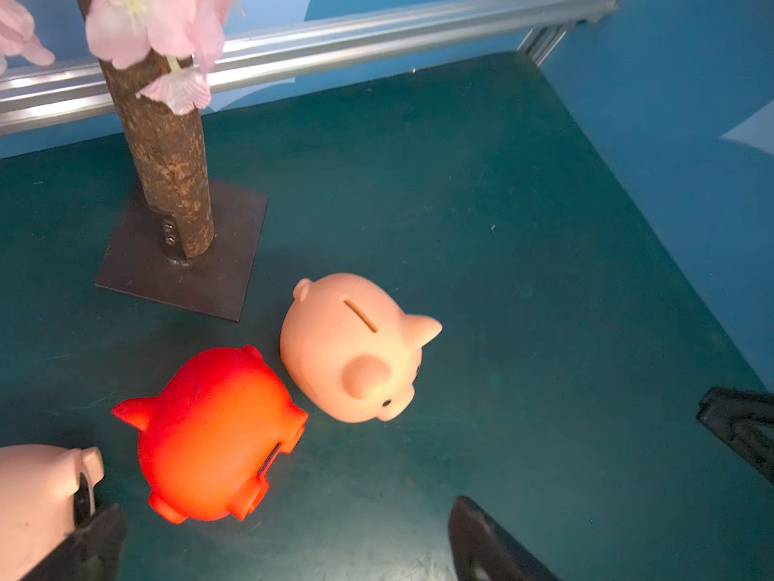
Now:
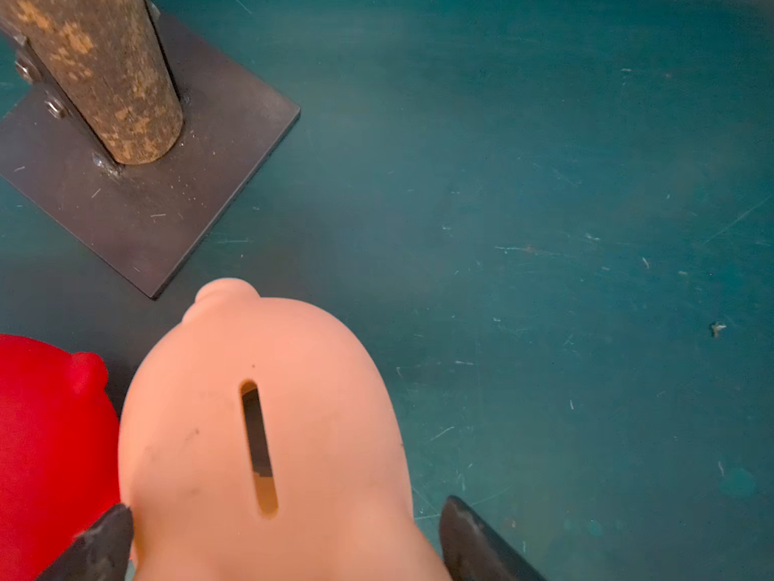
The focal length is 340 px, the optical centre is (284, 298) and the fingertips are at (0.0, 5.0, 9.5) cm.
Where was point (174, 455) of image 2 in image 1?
[336, 333]
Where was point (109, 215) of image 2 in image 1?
[194, 287]
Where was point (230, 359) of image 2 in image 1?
[333, 297]
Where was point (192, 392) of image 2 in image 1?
[325, 311]
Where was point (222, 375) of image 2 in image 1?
[331, 302]
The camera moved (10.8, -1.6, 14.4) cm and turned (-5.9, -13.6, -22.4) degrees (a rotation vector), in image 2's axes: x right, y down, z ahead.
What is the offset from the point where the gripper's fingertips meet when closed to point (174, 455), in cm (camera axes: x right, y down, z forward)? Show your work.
Match in image 1: (336, 333)
Lens distortion: small
With the camera's turn undone = (336, 333) rotated by (5.9, 13.6, 22.4) degrees = (409, 334)
Parallax in x = 409 - 174 = 235 px
Pixels from centre = 409 - 284 = 125 px
Depth = (focal length * move right - pixels from centre * move ahead) / parallax = (340 * 10.8 - 125 * 14.4) / 235 = (3672 - 1800) / 235 = 1872 / 235 = 8.0 cm
Right of the camera ≈ -2.6 cm
Down from the camera ≈ 3.4 cm
Offset = (right, down, depth) - fingertips = (-2.6, 3.4, 8.0) - (0.0, 5.0, 9.5) = (-2.6, -1.6, -1.5) cm
Would the fingertips close on that exact spot? no
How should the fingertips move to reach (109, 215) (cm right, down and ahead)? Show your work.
Match in image 1: (194, 287)
Lens distortion: small
With the camera's turn undone = (194, 287) rotated by (5.9, 13.6, 22.4) degrees = (292, 236)
Parallax in x = 292 - 109 = 183 px
Pixels from centre = 292 - 284 = 8 px
Depth = (focal length * move right - pixels from centre * move ahead) / parallax = (340 * 10.8 - 8 * 14.4) / 183 = (3672 - 115.2) / 183 = 3556.8 / 183 = 19.4 cm
Right of the camera ≈ -10.0 cm
Down from the camera ≈ -4.5 cm
Offset = (right, down, depth) - fingertips = (-10.0, -4.5, 19.4) - (0.0, 5.0, 9.5) = (-10.0, -9.5, 9.9) cm
Would the fingertips close on that exact spot? no
